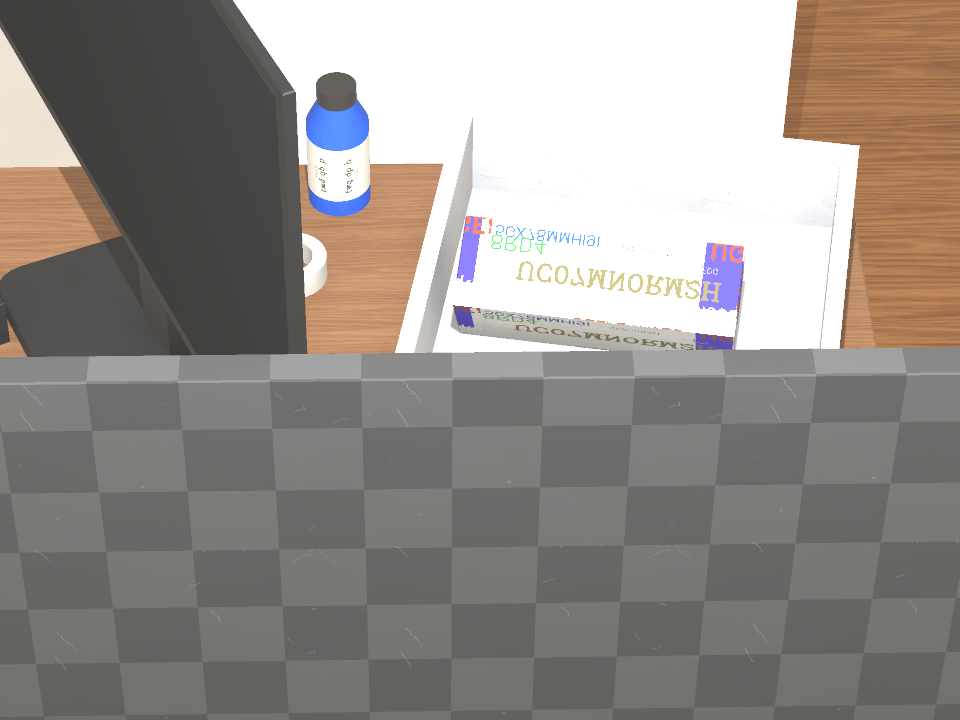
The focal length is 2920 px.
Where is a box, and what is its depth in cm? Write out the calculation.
Pixel: (596, 287)
Opposite edges: (457, 274), (739, 305)
Span in pixels = √((739 - 457)² + (305 - 274)²) = 284 px
Actual span ≈ 19.9 cm
Distance from the camera = focal length · actual span / span in pixels = 2920 · 19.9 / 284 = 204.6 cm
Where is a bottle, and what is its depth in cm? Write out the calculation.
Pixel: (338, 147)
Opposite edges: (307, 145), (368, 142)
Span in pixels = √((368 - 307)² + (145 - 142)²) = 61 px
Actual span ≈ 4.5 cm
Distance from the camera = focal length · actual span / span in pixels = 2920 · 4.5 / 61 = 215.4 cm
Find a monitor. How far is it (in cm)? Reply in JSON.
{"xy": [167, 181], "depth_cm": 189.9}
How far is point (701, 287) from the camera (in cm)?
204.4
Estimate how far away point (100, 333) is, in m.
2.105
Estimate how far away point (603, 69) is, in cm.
265.7
